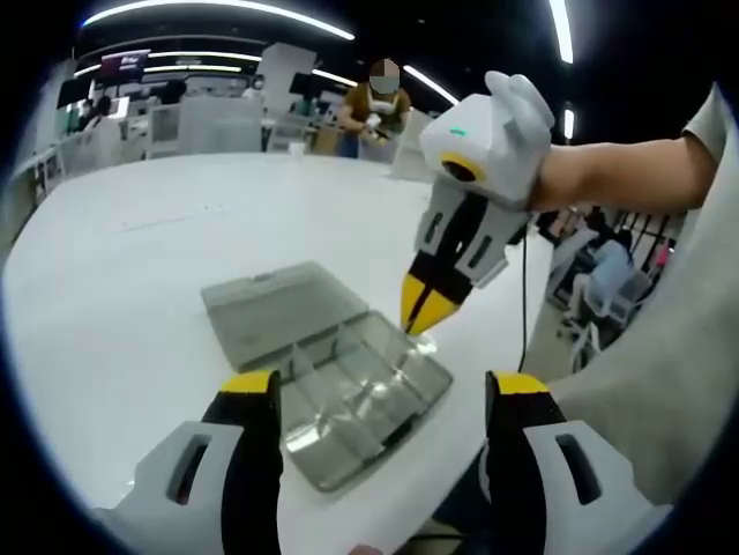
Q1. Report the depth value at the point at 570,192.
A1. Approx. 15.0 centimetres

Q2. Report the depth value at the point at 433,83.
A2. Approx. 351.8 centimetres

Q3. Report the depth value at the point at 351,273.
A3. Approx. 39.4 centimetres

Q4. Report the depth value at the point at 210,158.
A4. Approx. 70.3 centimetres

